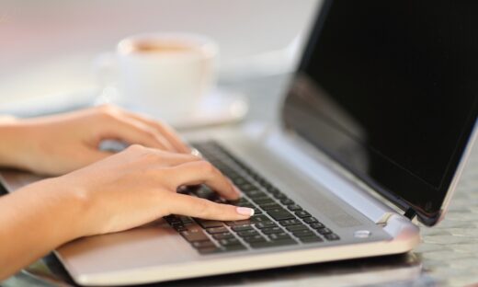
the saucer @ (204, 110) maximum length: 14cm
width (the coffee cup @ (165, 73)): 9cm
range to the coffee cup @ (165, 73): 135cm
